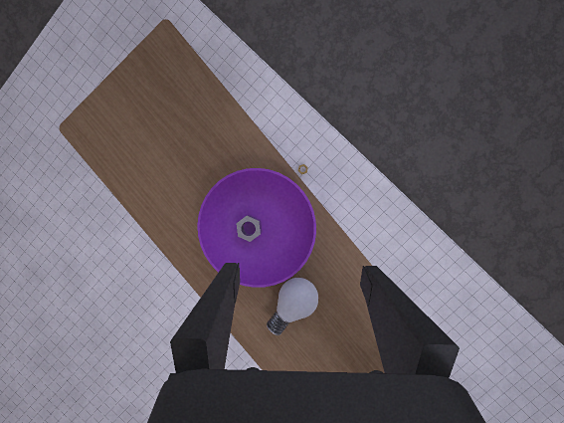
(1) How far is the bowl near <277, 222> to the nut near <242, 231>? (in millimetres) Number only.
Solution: 51
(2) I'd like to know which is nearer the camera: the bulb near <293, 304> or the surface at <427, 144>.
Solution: bulb near <293, 304>
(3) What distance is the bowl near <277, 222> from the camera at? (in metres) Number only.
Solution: 0.435
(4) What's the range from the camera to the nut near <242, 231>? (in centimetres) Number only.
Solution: 42.5
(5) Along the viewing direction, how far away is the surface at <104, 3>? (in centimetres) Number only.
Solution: 43.8
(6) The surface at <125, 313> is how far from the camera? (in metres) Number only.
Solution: 0.471
